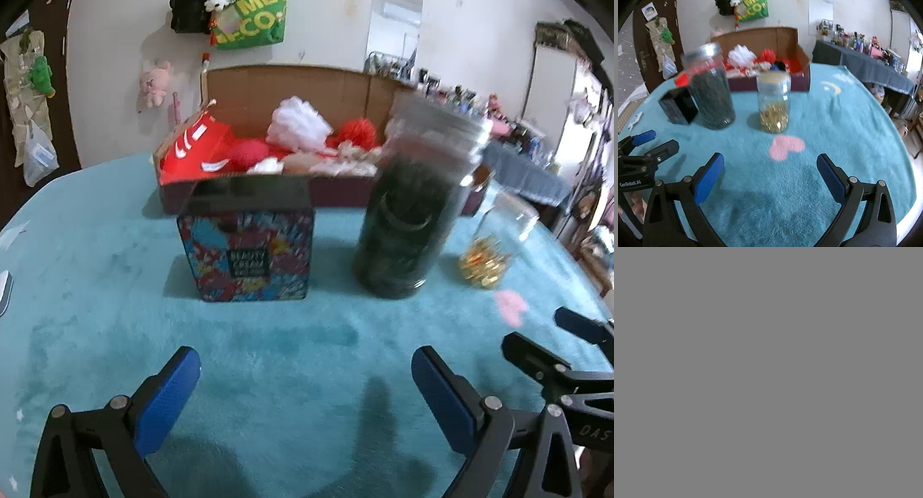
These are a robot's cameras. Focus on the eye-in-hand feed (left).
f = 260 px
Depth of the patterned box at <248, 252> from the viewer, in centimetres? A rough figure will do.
13 cm
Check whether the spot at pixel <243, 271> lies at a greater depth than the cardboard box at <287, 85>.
no
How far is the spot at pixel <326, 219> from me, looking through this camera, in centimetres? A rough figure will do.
24 cm
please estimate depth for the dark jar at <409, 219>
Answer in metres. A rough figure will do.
0.13 m
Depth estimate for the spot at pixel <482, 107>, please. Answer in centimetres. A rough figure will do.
112 cm
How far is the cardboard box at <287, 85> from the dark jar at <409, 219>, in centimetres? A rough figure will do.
37 cm
